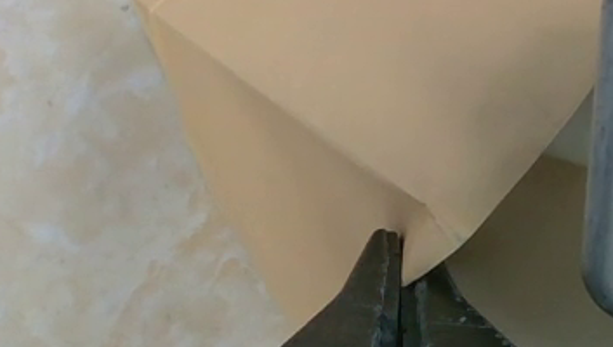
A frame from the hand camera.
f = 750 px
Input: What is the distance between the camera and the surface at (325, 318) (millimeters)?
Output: 100
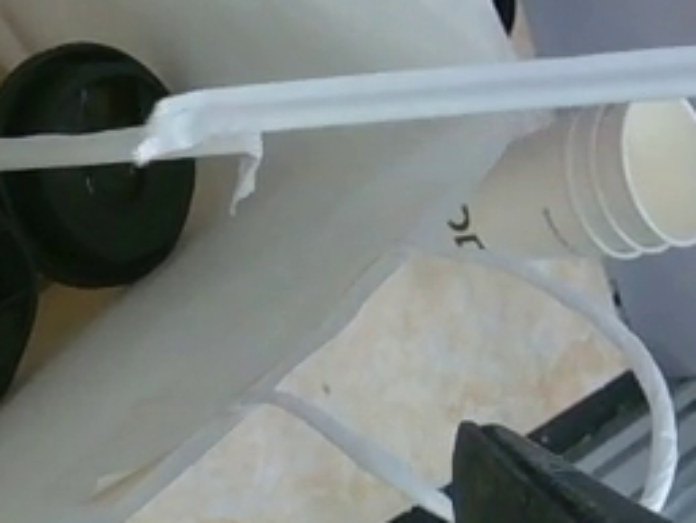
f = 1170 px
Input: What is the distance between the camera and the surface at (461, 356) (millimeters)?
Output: 750
